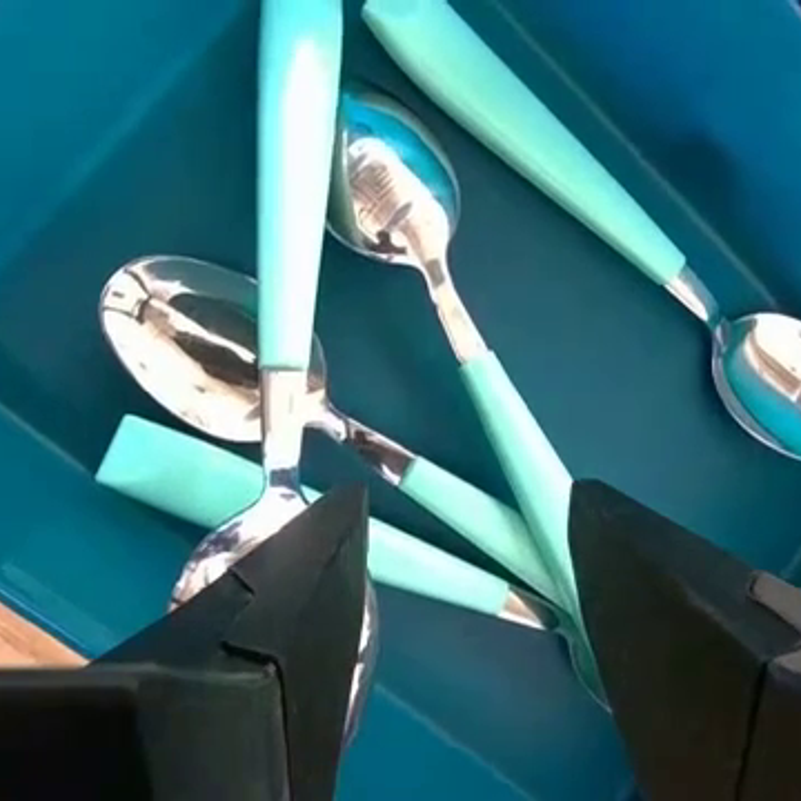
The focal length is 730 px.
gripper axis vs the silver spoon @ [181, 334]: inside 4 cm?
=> no
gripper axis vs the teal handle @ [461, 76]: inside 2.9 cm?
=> no
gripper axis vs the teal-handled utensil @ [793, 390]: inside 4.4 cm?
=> no
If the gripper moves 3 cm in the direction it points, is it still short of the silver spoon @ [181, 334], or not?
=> yes
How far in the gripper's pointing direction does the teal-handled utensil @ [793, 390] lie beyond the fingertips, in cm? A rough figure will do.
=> 10 cm
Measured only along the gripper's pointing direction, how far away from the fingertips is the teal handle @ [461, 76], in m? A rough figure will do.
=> 0.10 m
